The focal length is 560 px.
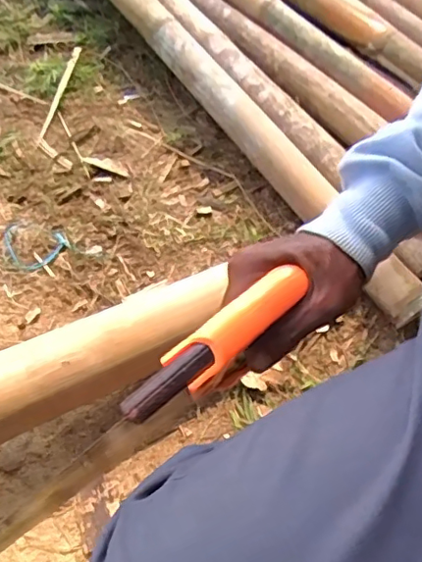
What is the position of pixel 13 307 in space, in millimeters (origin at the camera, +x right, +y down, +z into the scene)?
(-261, 36, 704)

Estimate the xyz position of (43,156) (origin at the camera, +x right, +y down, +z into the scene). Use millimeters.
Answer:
(-265, -192, 867)

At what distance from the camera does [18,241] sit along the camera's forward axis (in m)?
0.769

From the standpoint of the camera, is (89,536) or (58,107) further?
(58,107)

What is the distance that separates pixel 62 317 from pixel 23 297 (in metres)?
0.062

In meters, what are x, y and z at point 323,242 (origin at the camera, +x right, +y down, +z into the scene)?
(0.073, -0.023, 0.387)

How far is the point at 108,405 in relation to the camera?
63.9 centimetres

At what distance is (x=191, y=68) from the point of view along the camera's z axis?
2.871 ft

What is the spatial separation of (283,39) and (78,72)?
0.341m

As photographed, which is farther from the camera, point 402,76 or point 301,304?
point 402,76

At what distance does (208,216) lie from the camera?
0.829 m

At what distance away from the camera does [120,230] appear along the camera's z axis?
0.799 metres

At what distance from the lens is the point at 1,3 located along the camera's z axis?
41.57 inches

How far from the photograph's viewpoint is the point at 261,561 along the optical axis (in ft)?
0.655

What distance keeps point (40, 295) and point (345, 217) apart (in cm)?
45.6

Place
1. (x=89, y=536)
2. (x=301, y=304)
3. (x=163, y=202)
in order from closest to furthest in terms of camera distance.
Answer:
1. (x=301, y=304)
2. (x=89, y=536)
3. (x=163, y=202)

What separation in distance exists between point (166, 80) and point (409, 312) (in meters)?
0.560

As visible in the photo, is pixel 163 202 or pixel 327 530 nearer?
pixel 327 530

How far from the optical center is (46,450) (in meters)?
0.598

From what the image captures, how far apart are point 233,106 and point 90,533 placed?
0.612 meters

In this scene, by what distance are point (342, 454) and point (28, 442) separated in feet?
1.507

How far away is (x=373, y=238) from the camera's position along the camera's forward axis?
39.9 cm

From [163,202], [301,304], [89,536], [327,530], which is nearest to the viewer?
[327,530]
